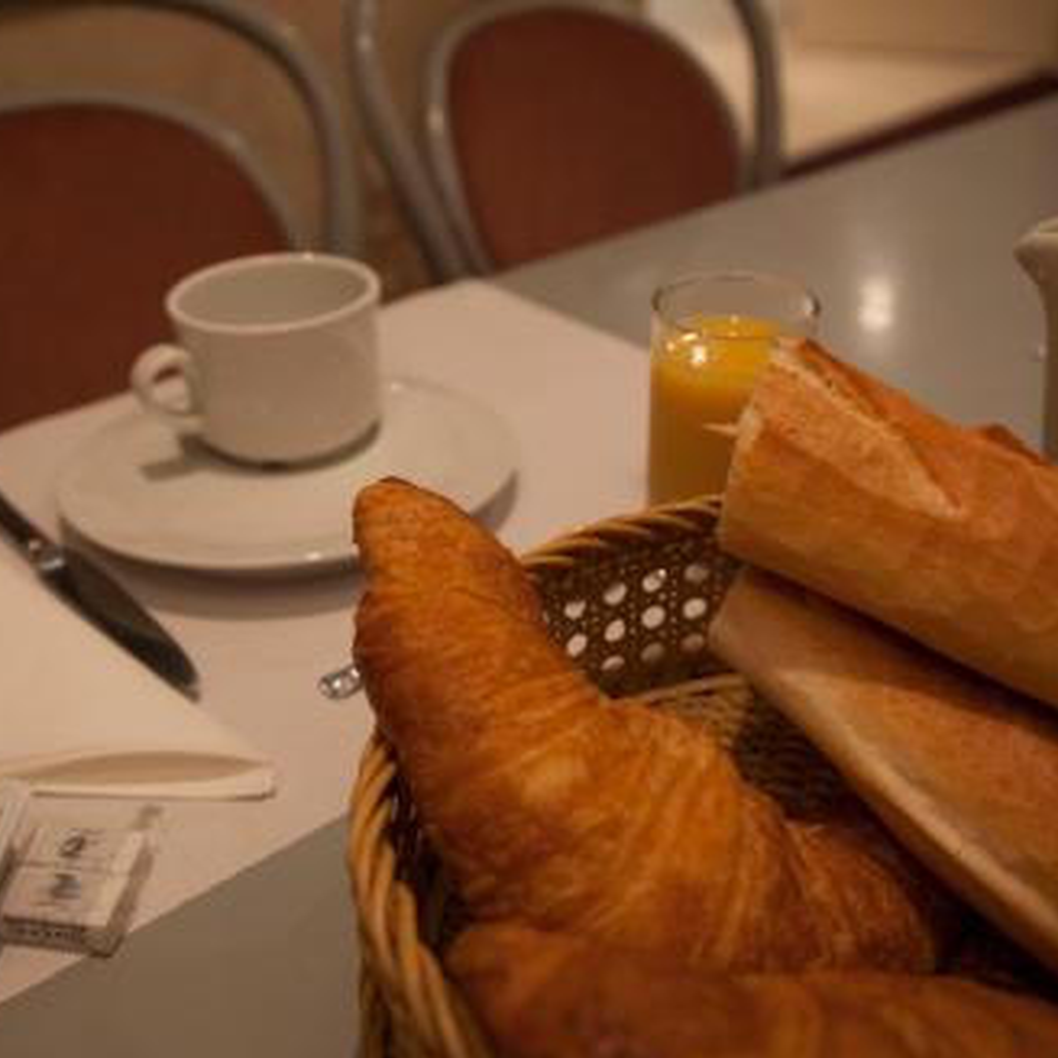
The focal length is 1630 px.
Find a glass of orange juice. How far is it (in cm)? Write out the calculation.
Position in the image: (713, 370)
Endpoints: (655, 503), (752, 273)
Size in the image = sqrt((752 - 655)^2 + (503 - 273)^2) = 250 px
True size: about 8.1 cm
Depth = focal length * true size / size in the image = 1630 * 8.1 / 250 = 52.8 cm
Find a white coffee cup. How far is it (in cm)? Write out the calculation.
Position in the image: (270, 357)
Endpoints: (134, 389), (373, 331)
Size in the image = sqrt((373 - 134)^2 + (389 - 331)^2) = 246 px
True size: about 8.2 cm
Depth = focal length * true size / size in the image = 1630 * 8.2 / 246 = 54.3 cm
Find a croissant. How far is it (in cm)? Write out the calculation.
Position in the image: (593, 778)
Endpoints: (360, 603), (930, 965)
Size in the image = sqrt((930 - 360)^2 + (965 - 603)^2) = 675 px
True size: about 14.7 cm
Depth = focal length * true size / size in the image = 1630 * 14.7 / 675 = 35.5 cm
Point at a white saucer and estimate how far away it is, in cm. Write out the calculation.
Position in the image: (273, 503)
Endpoints: (66, 519), (512, 451)
Size in the image = sqrt((512 - 66)^2 + (519 - 451)^2) = 451 px
True size: about 15.1 cm
Depth = focal length * true size / size in the image = 1630 * 15.1 / 451 = 54.6 cm
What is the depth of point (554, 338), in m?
0.67
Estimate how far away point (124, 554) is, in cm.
51.1
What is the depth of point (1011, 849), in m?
0.36
